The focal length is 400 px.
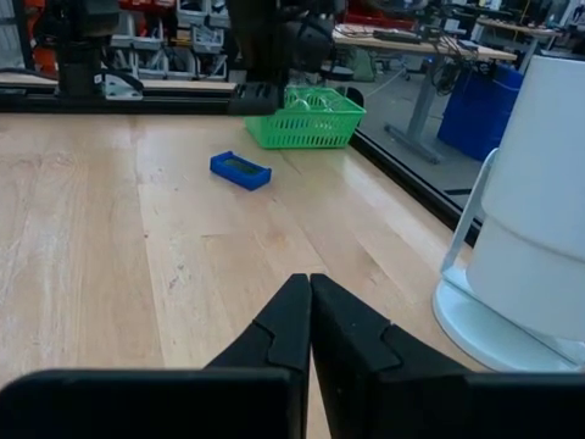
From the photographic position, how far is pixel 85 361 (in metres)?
0.223

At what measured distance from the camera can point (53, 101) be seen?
0.514 meters

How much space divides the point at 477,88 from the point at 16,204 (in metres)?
2.985

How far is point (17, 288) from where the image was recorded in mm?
260

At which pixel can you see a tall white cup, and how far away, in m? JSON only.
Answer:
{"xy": [572, 207], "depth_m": 0.208}

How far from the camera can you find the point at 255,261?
0.326 m

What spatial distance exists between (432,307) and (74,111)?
50.8 centimetres

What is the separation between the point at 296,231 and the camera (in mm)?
375

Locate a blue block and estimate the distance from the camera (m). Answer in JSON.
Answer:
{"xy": [240, 168], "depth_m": 0.440}

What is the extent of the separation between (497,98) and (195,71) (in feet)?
6.308

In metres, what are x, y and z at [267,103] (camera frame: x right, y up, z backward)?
(-0.029, 0.131, -0.450)

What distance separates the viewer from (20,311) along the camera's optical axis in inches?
9.63

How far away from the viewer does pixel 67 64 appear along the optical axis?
0.505 m

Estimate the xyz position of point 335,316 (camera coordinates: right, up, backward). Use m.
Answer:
(0.008, -0.019, -0.078)

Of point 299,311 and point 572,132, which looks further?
point 572,132

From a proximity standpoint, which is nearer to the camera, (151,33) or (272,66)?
(272,66)

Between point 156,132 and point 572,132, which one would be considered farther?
point 156,132

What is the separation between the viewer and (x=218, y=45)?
205.8 cm

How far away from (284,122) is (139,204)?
0.715 ft
